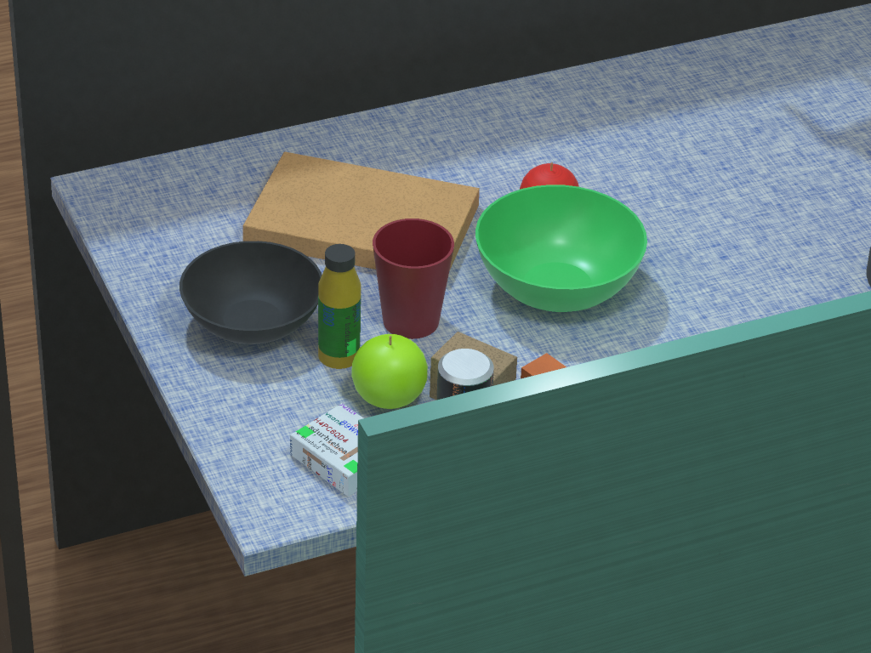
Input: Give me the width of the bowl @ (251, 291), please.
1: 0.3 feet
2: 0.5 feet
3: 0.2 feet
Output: 2
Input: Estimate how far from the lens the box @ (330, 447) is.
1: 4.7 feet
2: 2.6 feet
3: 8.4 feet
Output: 3
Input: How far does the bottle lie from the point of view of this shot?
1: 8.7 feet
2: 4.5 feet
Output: 1
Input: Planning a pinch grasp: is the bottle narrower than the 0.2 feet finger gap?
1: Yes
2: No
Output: 1
